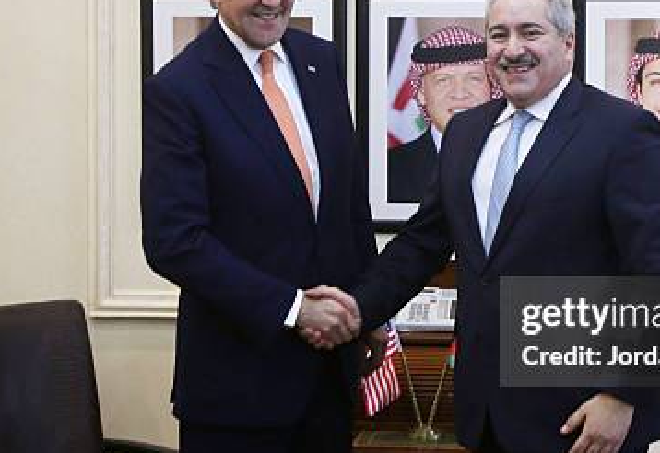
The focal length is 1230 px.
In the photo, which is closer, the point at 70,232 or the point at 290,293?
the point at 290,293

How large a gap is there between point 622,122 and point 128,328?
6.21ft

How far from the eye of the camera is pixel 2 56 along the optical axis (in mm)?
3744

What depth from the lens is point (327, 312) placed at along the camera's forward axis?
2.52 meters

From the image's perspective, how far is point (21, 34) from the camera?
373 centimetres

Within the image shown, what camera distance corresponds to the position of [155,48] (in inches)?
145

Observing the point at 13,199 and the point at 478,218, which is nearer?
the point at 478,218

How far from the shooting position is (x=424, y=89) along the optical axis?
11.9 feet

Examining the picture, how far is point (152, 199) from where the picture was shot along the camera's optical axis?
2492 millimetres

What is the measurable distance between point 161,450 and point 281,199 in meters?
1.03

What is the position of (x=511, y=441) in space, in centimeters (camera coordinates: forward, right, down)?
(238, 35, 42)

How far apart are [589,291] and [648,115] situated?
0.37 metres

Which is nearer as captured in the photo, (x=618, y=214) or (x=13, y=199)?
(x=618, y=214)

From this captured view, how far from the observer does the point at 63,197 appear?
376 cm

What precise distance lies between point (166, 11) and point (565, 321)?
1766 mm

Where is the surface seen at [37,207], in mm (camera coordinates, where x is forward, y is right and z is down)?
(3769, -878, -59)

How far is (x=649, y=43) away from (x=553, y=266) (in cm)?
139

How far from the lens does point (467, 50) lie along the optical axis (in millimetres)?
3591

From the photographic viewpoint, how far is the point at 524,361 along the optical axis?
2.42 m

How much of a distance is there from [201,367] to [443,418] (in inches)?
39.7

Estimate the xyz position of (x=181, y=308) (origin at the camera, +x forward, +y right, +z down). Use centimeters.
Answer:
(263, -31, 17)
